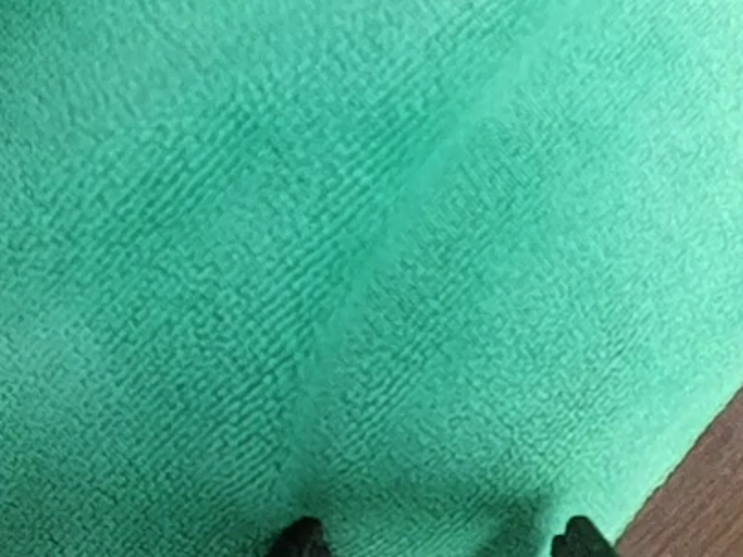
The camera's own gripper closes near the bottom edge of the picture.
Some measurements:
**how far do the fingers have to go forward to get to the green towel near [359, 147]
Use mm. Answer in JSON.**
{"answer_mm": 12}

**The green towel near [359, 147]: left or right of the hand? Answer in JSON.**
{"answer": "left"}

